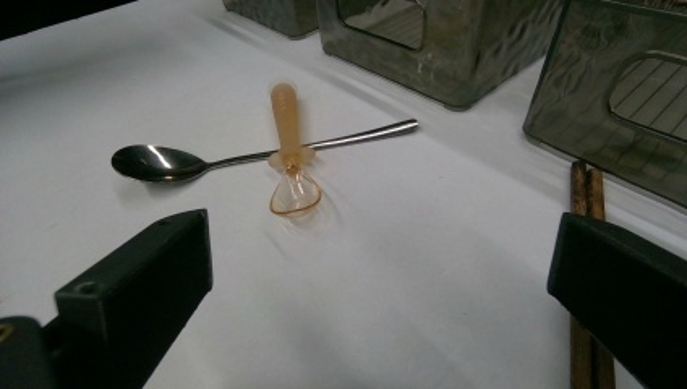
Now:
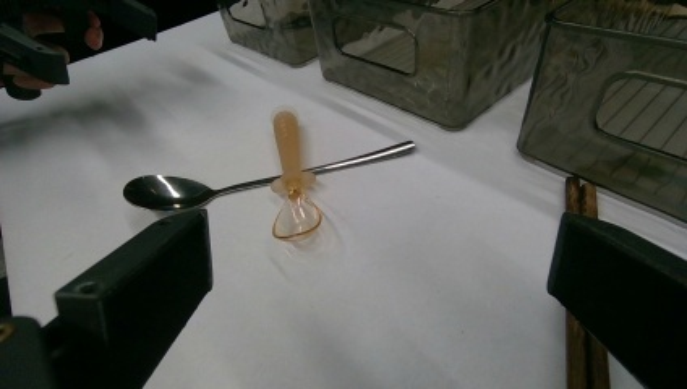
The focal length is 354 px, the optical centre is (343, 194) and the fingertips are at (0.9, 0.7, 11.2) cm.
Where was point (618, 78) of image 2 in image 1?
[637, 58]
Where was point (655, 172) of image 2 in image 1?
[663, 158]
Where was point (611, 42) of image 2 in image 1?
[633, 19]
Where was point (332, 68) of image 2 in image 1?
[334, 42]
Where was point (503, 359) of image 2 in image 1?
[505, 342]
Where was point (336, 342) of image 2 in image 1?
[335, 322]
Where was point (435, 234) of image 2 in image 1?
[437, 215]
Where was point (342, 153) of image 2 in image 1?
[343, 129]
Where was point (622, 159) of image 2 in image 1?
[630, 144]
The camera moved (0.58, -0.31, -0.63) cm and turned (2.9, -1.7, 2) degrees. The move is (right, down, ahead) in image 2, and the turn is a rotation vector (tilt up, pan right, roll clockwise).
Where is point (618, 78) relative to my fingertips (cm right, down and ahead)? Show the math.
Match in image 1: (637, 58)
Lens distortion: small
Without the rotation = (637, 58) rotated by (-2.9, 1.7, -2) degrees = (645, 65)
Disparity in x = 645 - 618 = 27 px
Pixels from centre = 645 - 343 = 302 px
Depth = (focal length * move right - pixels from centre * move ahead) / disparity = (354 * 0.58 - 302 * (-0.63)) / 27 = (205.32 - (-190.26)) / 27 = 395.58 / 27 = 14.7 cm
Right of the camera: about 11.6 cm
Down from the camera: about -4.9 cm
From the fingertips = (right, down, depth) - fingertips = (11.6, -4.9, 14.7) - (0.9, 0.7, 11.2) = (10.7, -5.6, 3.5) cm
Between the fingers? no
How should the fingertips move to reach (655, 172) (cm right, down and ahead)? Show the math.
Match in image 1: (663, 158)
Lens distortion: small
Without the rotation = (663, 158) rotated by (-2.9, 1.7, -2) degrees = (680, 164)
Disparity in x = 680 - 655 = 25 px
Pixels from centre = 680 - 343 = 337 px
Depth = (focal length * move right - pixels from centre * move ahead) / disparity = (354 * 0.58 - 337 * (-0.63)) / 25 = (205.32 - (-212.31)) / 25 = 417.63 / 25 = 16.7 cm
Right of the camera: about 14.9 cm
Down from the camera: about -1.1 cm
From the fingertips = (right, down, depth) - fingertips = (14.9, -1.1, 16.7) - (0.9, 0.7, 11.2) = (14.0, -1.8, 5.5) cm
Between the fingers? no
